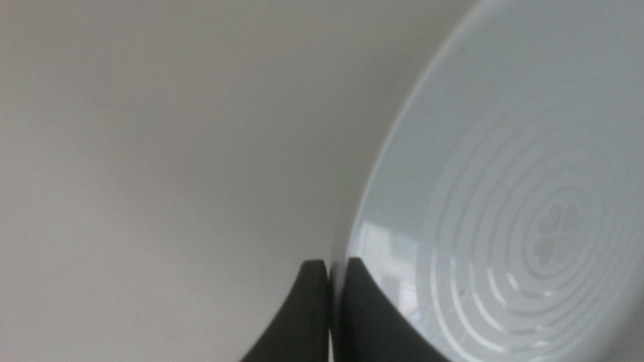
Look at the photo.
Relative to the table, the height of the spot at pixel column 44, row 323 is 0.0 centimetres.
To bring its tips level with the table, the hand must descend 5.5 centimetres.
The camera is 16.0 centimetres above the table.
